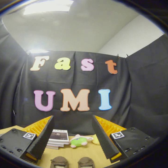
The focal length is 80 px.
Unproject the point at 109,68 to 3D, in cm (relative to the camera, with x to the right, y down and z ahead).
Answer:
(39.3, -28.0, 112.6)

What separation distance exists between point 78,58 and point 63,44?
1368 mm

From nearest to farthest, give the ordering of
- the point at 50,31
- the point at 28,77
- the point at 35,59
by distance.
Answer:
1. the point at 28,77
2. the point at 35,59
3. the point at 50,31

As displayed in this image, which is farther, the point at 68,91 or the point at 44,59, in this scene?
the point at 44,59

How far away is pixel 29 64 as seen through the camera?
100.8cm

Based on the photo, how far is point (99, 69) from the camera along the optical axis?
1.106 metres

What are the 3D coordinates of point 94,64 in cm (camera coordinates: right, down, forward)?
(16.3, -34.0, 113.0)

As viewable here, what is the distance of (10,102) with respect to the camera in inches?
25.55

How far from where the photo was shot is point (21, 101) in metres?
0.763

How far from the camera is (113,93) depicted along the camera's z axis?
99.6 centimetres

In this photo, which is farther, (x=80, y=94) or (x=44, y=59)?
(x=44, y=59)

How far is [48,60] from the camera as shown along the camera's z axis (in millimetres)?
1078

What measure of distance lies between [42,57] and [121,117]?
5.262 ft

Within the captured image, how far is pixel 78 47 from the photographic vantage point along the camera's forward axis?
222.1 centimetres

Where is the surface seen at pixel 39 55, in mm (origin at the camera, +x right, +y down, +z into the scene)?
(-763, -591, 1090)

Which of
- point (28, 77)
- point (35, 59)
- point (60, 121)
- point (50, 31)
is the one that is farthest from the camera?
point (50, 31)

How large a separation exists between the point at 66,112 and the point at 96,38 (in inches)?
88.14

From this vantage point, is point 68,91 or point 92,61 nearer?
point 68,91

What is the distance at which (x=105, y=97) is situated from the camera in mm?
957

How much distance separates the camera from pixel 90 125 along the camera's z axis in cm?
80.1

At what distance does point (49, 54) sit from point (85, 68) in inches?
27.16

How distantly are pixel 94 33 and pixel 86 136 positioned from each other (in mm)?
2410

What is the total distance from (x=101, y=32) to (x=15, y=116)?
9.047 feet
